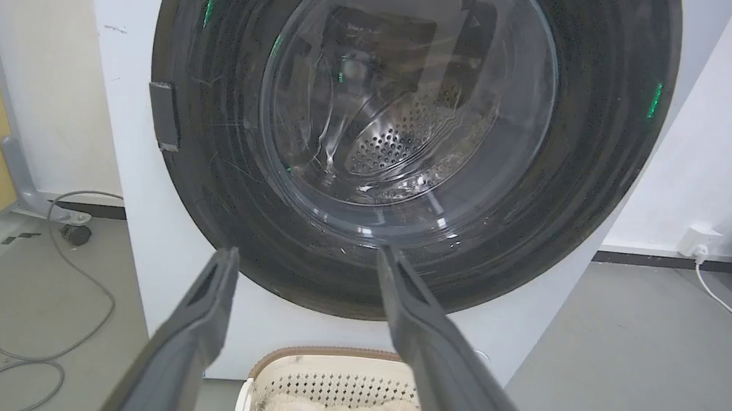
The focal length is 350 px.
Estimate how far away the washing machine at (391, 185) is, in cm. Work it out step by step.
Real size ≈ 55.7 cm
Edges: (122, 185), (631, 185)
Apparent size = 631 − 122 = 509 px
Distance from the camera = focal length × real size / apparent size = 350 × 55.7 / 509 = 38.3 cm
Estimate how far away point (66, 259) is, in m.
0.858
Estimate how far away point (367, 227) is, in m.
0.470
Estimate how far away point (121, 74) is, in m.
0.335
